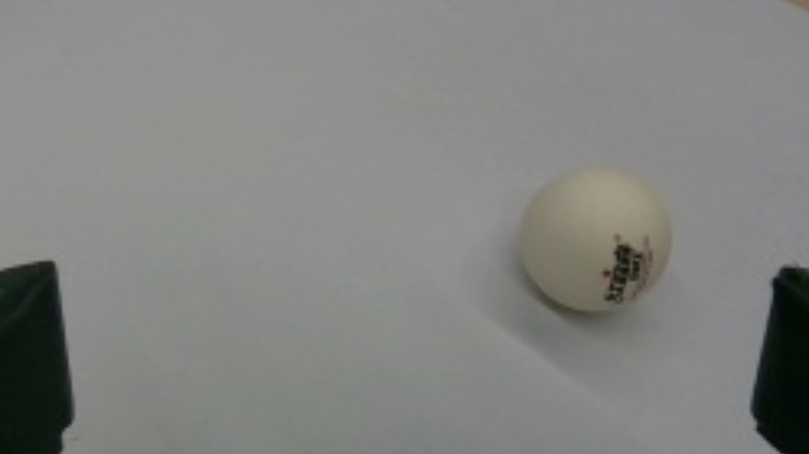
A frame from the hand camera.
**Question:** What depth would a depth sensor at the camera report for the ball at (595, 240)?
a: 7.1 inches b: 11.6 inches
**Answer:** a

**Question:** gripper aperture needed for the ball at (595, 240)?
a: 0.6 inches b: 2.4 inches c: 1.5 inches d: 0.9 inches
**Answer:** c

